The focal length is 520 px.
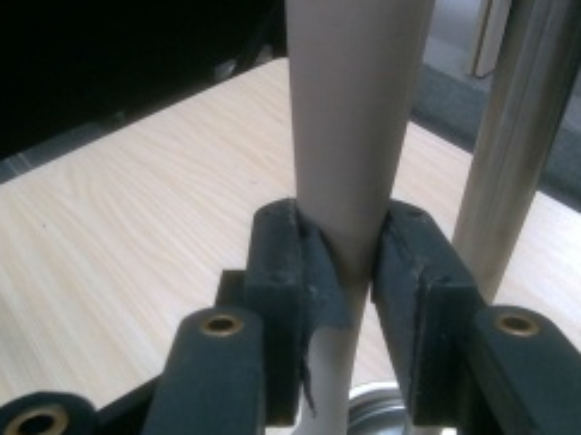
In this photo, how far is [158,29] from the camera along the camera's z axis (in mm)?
792

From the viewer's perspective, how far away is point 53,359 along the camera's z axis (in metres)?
0.407

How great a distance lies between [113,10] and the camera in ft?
2.403

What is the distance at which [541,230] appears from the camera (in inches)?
19.29

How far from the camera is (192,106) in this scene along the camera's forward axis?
63.6 cm

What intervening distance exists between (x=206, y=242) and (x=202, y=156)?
12.5cm

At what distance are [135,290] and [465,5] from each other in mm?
1999

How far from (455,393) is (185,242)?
16.64 inches

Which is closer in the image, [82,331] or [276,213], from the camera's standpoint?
[276,213]

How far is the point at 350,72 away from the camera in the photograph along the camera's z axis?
0.072m

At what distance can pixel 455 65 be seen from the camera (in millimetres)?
1918

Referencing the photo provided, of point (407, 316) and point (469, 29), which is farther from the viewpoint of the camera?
point (469, 29)

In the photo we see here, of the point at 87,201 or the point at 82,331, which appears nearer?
the point at 82,331

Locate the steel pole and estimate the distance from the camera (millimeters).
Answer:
(522, 99), 124 millimeters

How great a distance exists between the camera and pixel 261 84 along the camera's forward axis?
664 mm

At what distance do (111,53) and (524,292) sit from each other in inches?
25.31

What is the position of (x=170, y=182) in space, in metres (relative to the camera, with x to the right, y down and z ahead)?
(-0.125, -0.036, 0.540)

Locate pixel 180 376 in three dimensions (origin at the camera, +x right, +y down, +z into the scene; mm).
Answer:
(-13, 19, 61)
